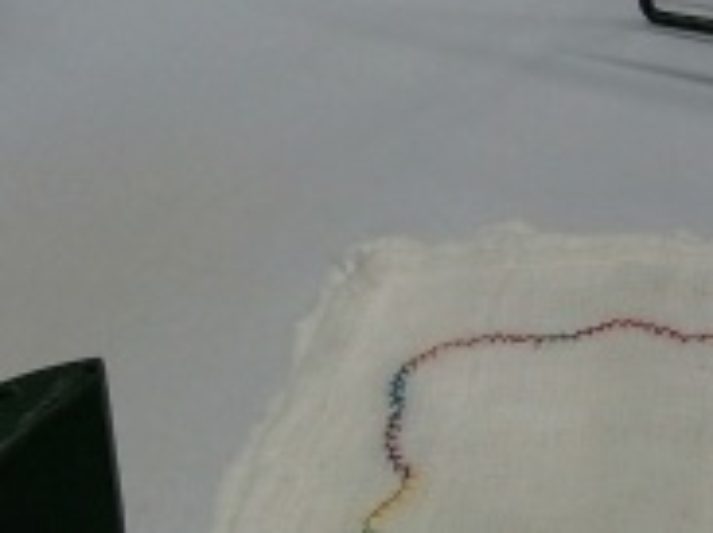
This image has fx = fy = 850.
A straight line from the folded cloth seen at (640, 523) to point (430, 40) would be 20.6 cm long.
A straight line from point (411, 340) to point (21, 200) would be 17.0 cm long.
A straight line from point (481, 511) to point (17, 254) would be 18.6 cm long.
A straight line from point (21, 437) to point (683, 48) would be 24.4 cm long.
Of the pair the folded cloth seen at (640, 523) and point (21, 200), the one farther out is point (21, 200).
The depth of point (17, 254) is 28.5 cm.
